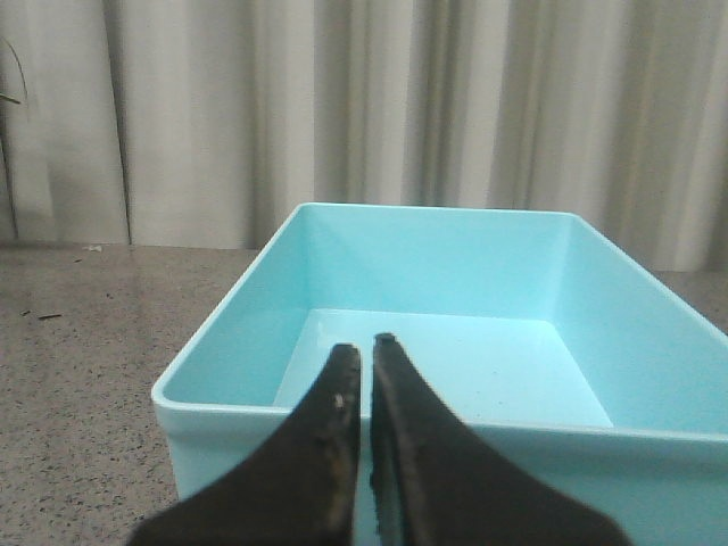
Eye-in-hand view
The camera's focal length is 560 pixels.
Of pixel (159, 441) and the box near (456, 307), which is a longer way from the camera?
box near (456, 307)

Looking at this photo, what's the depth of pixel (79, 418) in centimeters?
35.3

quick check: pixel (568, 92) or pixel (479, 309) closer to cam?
pixel (479, 309)

